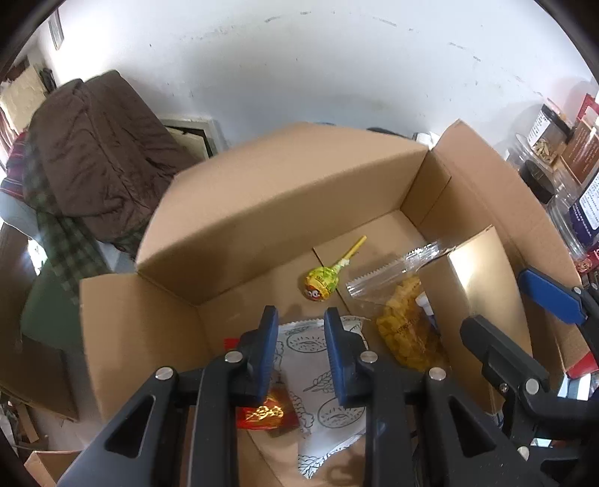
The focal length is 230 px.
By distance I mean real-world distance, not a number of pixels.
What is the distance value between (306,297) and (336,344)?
0.100 metres

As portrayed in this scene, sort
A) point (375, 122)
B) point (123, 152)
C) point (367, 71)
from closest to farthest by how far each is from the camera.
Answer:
point (367, 71)
point (375, 122)
point (123, 152)

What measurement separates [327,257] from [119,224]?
1.681 feet

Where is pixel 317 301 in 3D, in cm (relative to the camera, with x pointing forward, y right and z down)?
(18.5, 1.5, 4.0)

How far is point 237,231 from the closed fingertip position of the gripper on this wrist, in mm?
61

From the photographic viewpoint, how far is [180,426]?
0.171 feet

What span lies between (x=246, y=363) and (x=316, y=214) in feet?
0.375

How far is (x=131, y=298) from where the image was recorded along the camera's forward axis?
0.330ft

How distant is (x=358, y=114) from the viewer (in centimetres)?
35.4

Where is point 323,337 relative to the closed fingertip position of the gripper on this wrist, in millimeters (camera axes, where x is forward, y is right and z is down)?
(1, 15, 16)

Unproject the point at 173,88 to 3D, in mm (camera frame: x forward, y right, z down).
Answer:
(472, -372, -488)

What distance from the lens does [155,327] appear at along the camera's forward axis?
108 mm

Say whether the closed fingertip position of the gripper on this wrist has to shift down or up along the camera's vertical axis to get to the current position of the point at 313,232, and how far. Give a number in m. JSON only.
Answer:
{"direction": "up", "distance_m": 0.051}

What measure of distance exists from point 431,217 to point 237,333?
199mm

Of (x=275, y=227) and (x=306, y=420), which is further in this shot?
(x=275, y=227)

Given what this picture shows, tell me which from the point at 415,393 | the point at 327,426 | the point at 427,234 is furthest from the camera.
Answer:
the point at 427,234

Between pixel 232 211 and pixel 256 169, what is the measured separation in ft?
0.218

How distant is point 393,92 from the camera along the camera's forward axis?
285 millimetres

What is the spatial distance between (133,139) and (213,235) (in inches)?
21.42

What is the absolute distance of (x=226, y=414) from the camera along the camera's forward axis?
5.0 centimetres

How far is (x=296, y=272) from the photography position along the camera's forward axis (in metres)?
0.197

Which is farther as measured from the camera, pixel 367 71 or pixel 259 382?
pixel 367 71

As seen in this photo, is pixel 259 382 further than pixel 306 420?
No

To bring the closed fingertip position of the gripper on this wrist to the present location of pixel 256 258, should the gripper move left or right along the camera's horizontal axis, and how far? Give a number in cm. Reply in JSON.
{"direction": "left", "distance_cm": 3.2}

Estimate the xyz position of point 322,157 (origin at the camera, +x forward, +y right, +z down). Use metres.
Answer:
(0.163, 0.017, -0.072)

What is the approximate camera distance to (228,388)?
0.201 ft

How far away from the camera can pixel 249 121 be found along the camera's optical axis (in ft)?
1.614
